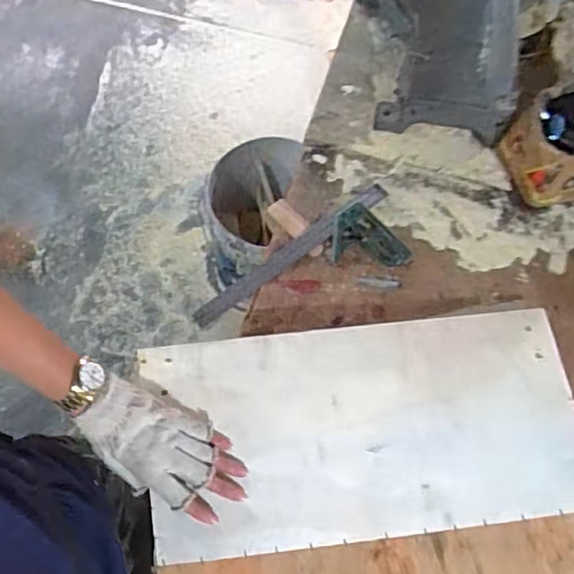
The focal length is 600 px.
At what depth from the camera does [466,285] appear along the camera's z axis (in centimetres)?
75.1

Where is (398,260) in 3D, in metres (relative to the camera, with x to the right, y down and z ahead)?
(0.128, -0.025, 0.754)

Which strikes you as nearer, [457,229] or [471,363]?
[471,363]

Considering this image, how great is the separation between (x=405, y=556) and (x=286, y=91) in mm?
1376

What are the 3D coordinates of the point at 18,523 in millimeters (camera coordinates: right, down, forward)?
(-173, 152, 352)

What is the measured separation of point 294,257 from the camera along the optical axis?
0.76 meters

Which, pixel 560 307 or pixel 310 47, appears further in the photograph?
pixel 310 47

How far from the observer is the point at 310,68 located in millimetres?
1722

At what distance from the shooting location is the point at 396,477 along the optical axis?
0.61 metres

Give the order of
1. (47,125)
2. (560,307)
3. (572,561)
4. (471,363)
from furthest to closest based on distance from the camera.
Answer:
(47,125) → (560,307) → (471,363) → (572,561)

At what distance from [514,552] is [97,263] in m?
1.22

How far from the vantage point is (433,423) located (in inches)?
25.15

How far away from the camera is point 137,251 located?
60.98 inches

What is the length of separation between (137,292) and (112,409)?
99.0 centimetres

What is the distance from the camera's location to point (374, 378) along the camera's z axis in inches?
25.69

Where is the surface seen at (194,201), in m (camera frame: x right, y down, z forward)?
(-0.248, -0.215, 1.607)

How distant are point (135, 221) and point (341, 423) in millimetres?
1102

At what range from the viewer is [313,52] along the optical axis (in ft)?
5.69

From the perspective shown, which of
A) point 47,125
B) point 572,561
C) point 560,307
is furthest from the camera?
point 47,125

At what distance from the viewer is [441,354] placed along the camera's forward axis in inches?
26.67

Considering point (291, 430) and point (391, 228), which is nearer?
point (291, 430)

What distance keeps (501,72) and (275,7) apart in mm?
1226

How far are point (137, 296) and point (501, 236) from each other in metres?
0.96
